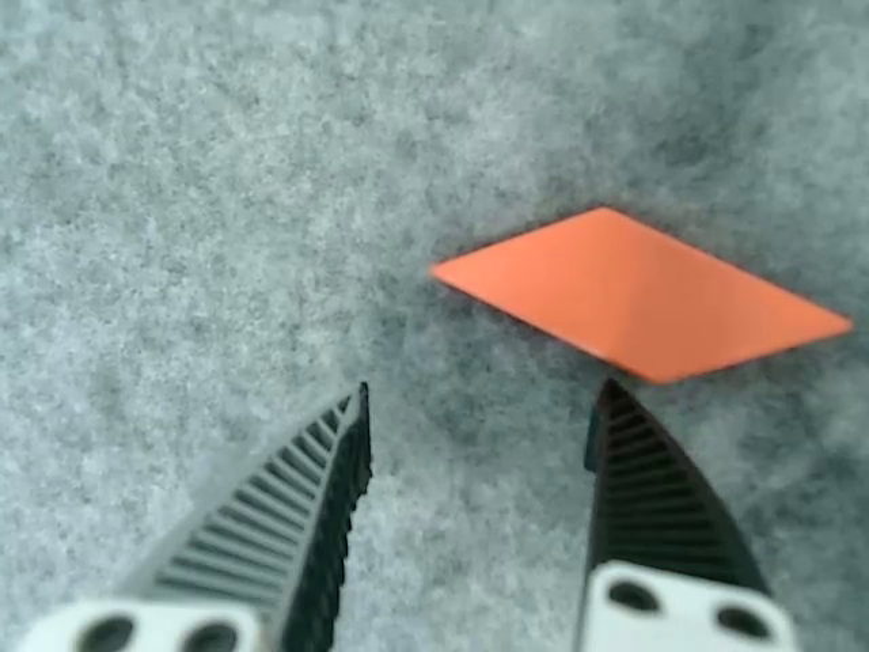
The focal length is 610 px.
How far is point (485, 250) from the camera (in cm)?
11.7
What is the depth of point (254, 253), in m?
0.13
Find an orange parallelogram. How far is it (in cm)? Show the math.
Position in the image: (638, 294)
Edges: (611, 361), (669, 235)
Apparent span = √((669 − 611)² + (361 − 235)²) = 139 px
Physical span ≈ 2.5 cm
Depth = focal length × physical span ÷ apparent span = 610 × 2.5 ÷ 139 = 11.0 cm
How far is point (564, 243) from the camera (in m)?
0.12
